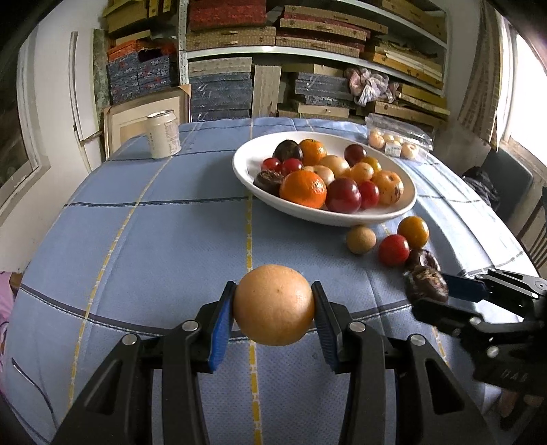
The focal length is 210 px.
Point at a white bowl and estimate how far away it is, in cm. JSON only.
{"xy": [248, 160], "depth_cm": 28.1}
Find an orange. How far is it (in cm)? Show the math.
Location: (303, 187)
Edge pixels: (283, 180), (326, 195)
Span in the image = sqrt((326 - 283)^2 + (195 - 180)^2) = 46 px
True span: about 4.3 cm
Distance = focal length * true span / span in the image = 210 * 4.3 / 46 = 19.6 cm
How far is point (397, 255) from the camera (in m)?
0.17
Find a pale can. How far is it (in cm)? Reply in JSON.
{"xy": [162, 125], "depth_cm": 29.9}
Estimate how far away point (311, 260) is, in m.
0.19
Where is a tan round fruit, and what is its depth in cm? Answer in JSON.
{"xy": [274, 306], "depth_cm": 9.3}
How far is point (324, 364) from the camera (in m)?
0.12
